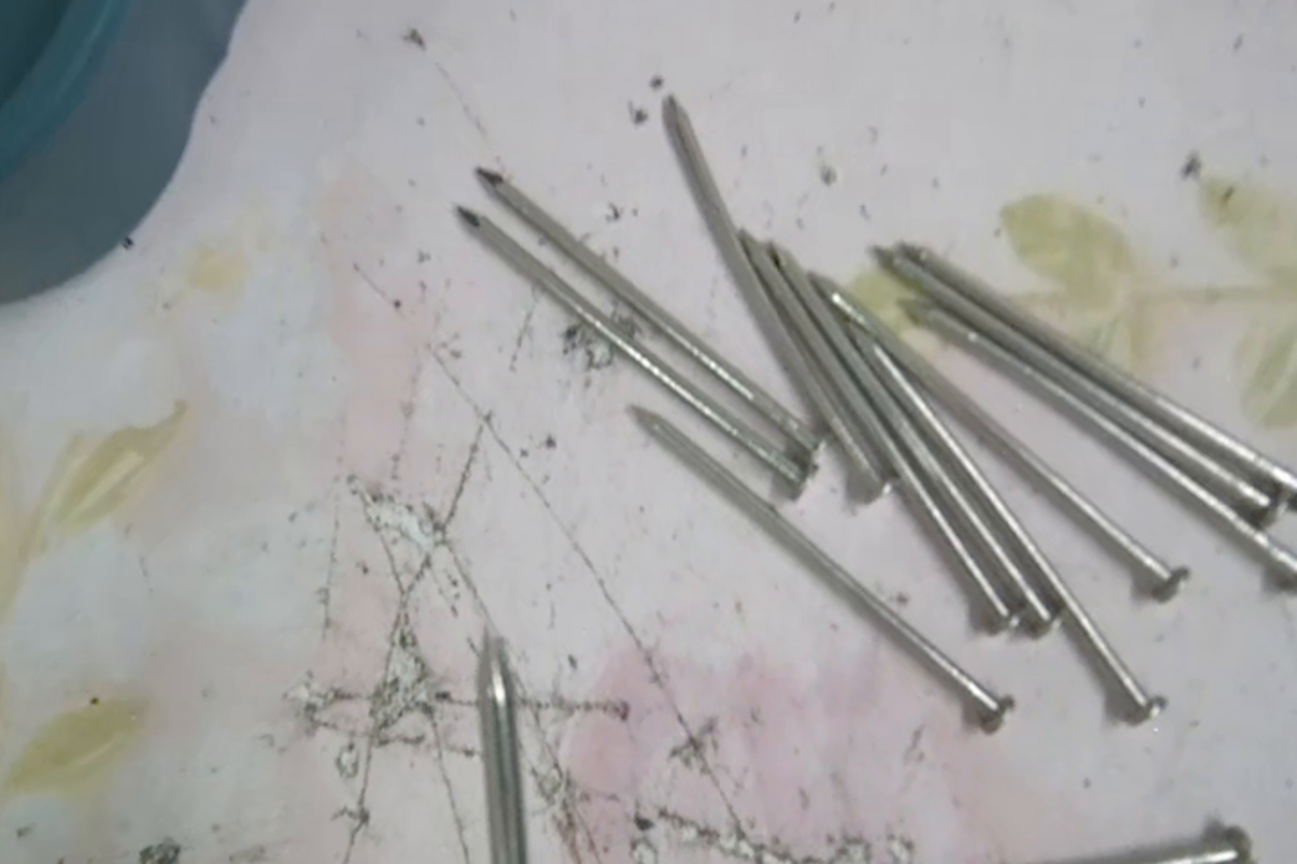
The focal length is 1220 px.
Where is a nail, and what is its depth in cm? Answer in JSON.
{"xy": [973, 691], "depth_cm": 19.5}
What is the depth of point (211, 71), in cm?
20.7
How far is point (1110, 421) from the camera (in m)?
0.202
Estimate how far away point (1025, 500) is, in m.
0.202
